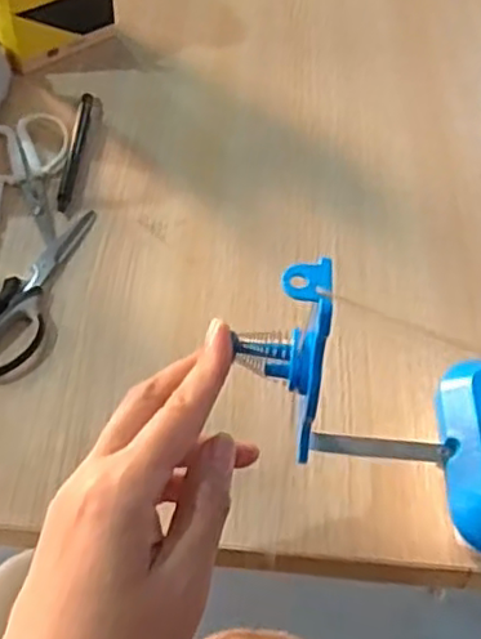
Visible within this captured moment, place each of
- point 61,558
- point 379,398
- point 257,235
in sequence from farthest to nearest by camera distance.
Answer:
point 257,235, point 379,398, point 61,558

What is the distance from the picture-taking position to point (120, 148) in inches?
23.52

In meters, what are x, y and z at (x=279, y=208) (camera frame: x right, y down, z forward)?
(0.028, -0.081, 0.556)

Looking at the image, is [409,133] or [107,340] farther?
[409,133]

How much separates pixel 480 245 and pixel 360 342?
12.4 centimetres

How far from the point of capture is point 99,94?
0.638m

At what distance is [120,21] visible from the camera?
703 mm

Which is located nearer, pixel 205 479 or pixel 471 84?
pixel 205 479

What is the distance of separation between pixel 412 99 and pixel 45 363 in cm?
38.4

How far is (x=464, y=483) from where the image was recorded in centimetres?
38.3

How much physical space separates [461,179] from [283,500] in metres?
0.297

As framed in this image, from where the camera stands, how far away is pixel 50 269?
511 millimetres

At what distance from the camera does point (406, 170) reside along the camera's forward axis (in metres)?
0.591

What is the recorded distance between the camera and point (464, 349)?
1.608 feet

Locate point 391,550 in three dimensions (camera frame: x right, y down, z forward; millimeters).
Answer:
(76, 117, 412)

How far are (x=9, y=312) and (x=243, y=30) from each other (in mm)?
381

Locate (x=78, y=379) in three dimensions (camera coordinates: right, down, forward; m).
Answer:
(-0.099, 0.036, 0.466)

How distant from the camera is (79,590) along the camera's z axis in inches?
10.94

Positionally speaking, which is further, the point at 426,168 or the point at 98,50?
the point at 98,50

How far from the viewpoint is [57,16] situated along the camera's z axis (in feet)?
2.104

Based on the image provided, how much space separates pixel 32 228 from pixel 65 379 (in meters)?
0.128

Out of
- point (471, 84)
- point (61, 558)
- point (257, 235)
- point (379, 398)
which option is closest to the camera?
point (61, 558)

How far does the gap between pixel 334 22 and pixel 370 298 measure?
33.7 centimetres
